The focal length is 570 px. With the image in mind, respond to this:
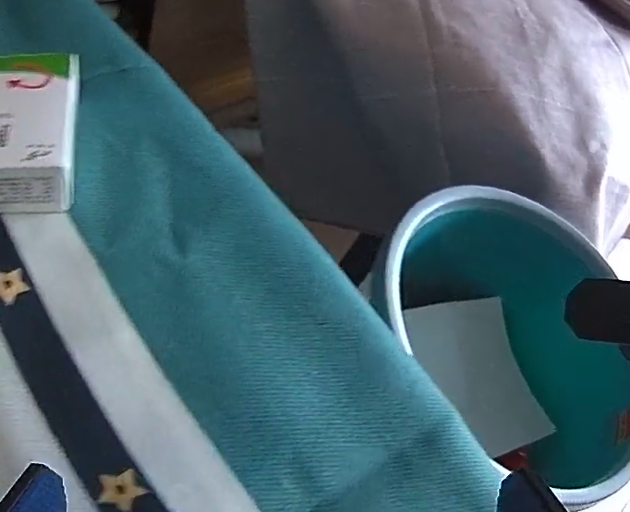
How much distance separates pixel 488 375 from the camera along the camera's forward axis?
0.448 meters

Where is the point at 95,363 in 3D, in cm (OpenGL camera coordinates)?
(-8.0, -3.8, -19.3)

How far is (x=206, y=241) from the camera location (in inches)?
9.42

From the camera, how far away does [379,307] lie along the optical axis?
12.66 inches

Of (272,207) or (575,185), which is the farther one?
(575,185)

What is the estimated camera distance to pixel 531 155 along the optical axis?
0.437 m

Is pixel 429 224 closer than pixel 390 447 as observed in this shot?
No

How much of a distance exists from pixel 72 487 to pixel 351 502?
0.329 feet

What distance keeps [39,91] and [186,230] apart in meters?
0.091

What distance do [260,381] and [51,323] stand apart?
0.083 metres

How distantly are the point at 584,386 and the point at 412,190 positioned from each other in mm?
228

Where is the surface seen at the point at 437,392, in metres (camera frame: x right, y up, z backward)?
(0.053, -0.057, -0.233)

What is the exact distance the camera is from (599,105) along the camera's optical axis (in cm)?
47.9

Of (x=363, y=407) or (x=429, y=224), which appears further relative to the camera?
(x=429, y=224)

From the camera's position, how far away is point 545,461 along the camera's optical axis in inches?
16.53

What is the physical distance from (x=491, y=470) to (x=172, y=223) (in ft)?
0.566

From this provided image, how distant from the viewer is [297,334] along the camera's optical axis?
0.747 feet

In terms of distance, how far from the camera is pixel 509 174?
1.479ft

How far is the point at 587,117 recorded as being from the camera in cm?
46.6

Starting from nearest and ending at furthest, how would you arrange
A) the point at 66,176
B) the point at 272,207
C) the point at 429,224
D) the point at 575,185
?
the point at 66,176 < the point at 272,207 < the point at 429,224 < the point at 575,185

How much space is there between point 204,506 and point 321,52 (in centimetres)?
42.8

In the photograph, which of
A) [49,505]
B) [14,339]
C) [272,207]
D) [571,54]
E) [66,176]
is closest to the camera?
[49,505]

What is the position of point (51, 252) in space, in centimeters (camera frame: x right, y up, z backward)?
(-10.6, 0.3, -21.2)
